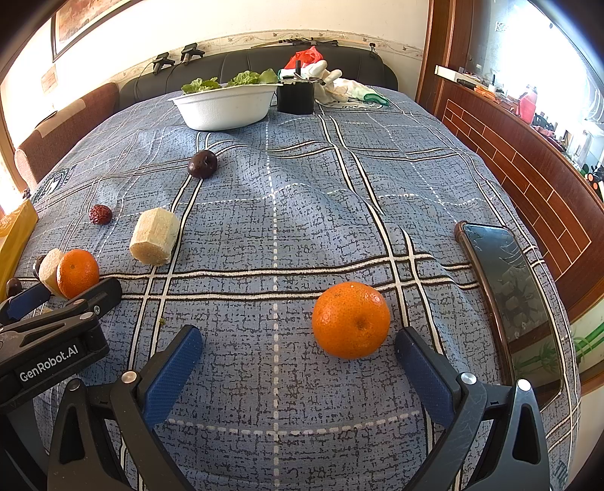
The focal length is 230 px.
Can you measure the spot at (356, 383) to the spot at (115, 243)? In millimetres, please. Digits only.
201

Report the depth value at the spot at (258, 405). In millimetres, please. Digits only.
90

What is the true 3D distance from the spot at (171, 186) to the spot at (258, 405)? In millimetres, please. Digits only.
196

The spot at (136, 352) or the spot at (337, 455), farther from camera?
spot at (136, 352)

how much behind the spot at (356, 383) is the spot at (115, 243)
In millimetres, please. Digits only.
53

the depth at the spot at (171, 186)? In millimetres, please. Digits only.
188

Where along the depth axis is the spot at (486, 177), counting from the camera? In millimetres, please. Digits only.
185

